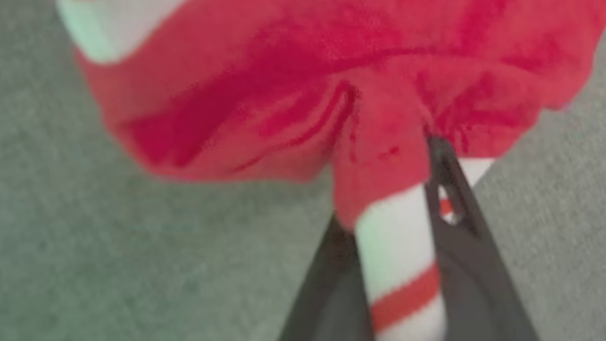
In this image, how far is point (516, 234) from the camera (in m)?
0.168

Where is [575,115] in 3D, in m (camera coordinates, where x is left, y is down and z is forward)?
(-0.090, -0.018, 0.172)

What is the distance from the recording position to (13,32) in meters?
0.124

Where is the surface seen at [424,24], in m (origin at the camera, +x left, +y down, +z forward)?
(-0.029, -0.035, 0.128)

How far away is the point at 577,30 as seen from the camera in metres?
0.142

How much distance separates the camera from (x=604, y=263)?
0.609ft

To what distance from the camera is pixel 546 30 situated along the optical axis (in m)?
0.139

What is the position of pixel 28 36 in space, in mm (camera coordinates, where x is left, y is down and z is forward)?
(56, -28, 124)

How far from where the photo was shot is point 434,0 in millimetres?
129

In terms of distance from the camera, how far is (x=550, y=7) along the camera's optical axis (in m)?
0.139

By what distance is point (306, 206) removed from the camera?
5.71 inches

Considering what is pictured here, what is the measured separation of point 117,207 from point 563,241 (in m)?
0.134

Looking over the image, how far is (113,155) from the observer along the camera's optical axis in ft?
0.430
